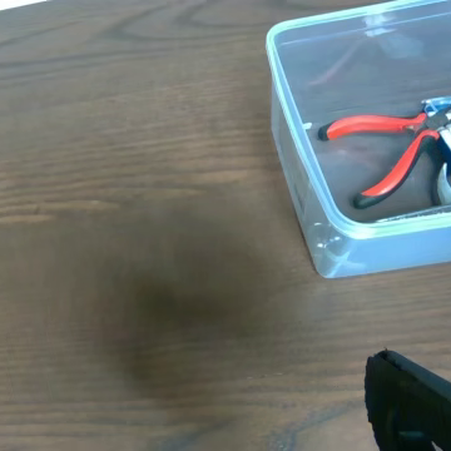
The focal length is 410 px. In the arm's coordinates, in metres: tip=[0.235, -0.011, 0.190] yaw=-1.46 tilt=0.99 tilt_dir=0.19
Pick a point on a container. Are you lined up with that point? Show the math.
Container: at (373, 58)
Where the gripper would land, going straight down: (205, 430)
Error right in the picture ≈ 0.154 m
Error up in the picture ≈ 0.272 m
Picture right, in the arm's axes = (cos(yaw), sin(yaw)) = (cos(-1.46), sin(-1.46)) = (0.111, -0.994)
Picture up, in the arm's axes = (-sin(yaw), cos(yaw)) = (0.994, 0.111)
Move = error right × picture right + error up × picture up = 0.154 × (0.111, -0.994) + 0.272 × (0.994, 0.111) = (0.287, -0.123) m
New position = tip + move = (0.235, -0.011) + (0.287, -0.123) = (0.522, -0.134) m
Length of the move = √(0.287² + (-0.123)²) = 0.312 m
Lined up (within 0.02 m)? 0.312 ≥ 0.02, so no
